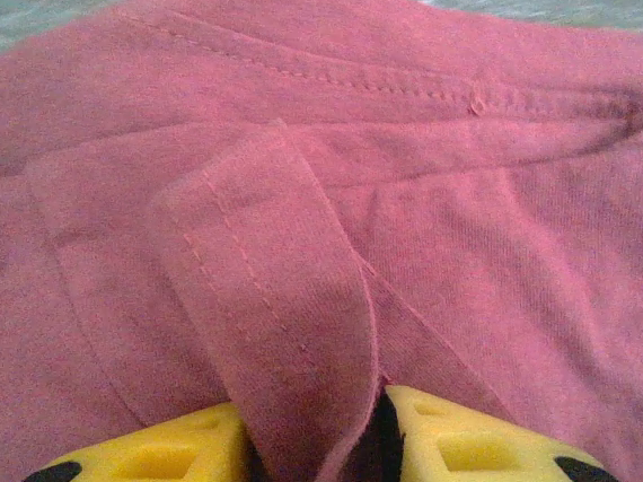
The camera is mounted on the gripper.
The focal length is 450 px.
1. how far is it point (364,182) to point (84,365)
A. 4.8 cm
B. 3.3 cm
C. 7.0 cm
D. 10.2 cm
C
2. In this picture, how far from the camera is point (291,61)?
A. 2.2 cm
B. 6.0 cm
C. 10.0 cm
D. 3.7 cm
C
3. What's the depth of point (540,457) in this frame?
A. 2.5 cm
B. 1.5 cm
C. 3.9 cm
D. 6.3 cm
D
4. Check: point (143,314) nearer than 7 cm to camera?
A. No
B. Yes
A
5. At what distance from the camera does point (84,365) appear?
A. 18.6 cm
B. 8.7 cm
B
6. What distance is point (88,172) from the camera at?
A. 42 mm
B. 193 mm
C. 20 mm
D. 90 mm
D
